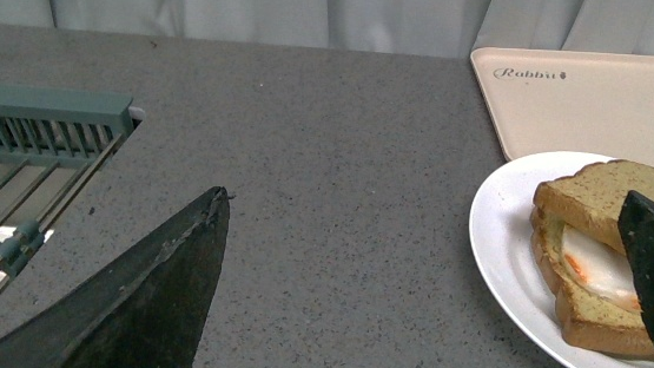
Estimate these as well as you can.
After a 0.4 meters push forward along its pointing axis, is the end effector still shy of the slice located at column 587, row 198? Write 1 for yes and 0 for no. 0
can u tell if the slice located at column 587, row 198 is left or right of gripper right
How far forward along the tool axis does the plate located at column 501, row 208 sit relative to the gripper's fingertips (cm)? 21.9 centimeters
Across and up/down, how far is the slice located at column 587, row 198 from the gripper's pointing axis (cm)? 13.8 centimeters to the right and 14.7 centimeters down
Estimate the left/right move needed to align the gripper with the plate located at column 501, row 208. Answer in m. 0.093 meters to the right
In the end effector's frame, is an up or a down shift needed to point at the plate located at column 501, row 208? down
